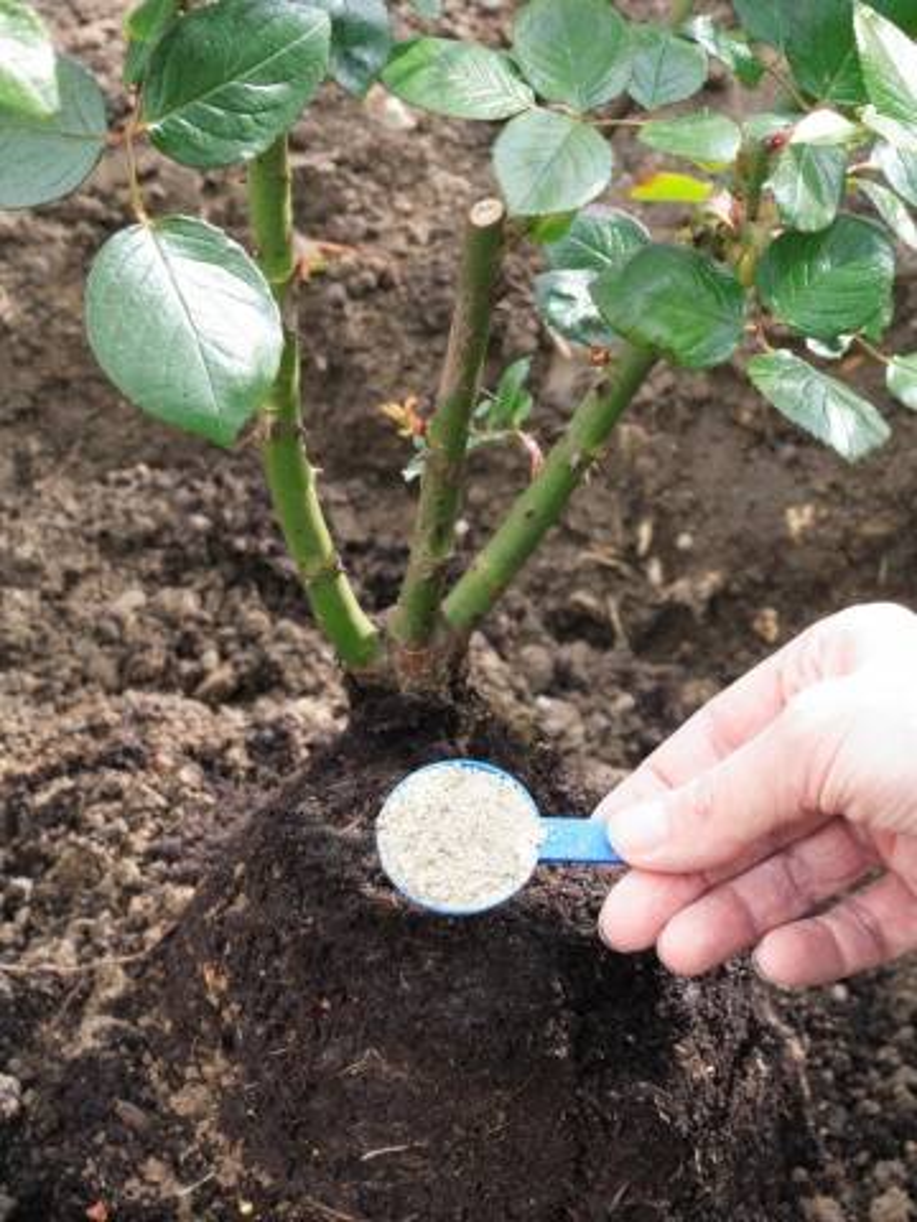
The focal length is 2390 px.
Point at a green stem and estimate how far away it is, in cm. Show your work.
Pixel: (289, 428)
Edge pixels: (258, 159), (345, 663)
Apparent size = sqrt((345 - 258)^2 + (663 - 159)^2) = 511 px
Actual size: about 16.6 cm
Depth = focal length * actual size / apparent size = 2390 * 16.6 / 511 = 77.6 cm
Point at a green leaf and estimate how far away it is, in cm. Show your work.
Pixel: (184, 324)
Edge pixels: (128, 230), (240, 428)
Apparent size = sqrt((240 - 128)^2 + (428 - 230)^2) = 227 px
Actual size: about 5.6 cm
Depth = focal length * actual size / apparent size = 2390 * 5.6 / 227 = 59.0 cm
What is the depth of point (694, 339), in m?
0.642
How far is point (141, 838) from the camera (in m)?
0.880
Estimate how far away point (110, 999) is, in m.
0.843
